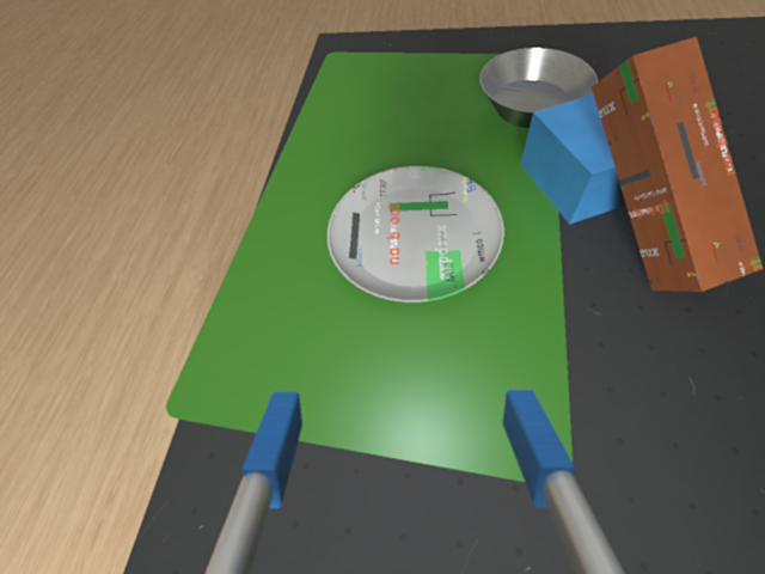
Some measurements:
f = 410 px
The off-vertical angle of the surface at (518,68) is 33°.
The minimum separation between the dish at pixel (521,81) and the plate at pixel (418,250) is 82 millimetres.
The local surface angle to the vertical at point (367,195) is 68°.
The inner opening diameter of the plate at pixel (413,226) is 140 millimetres.
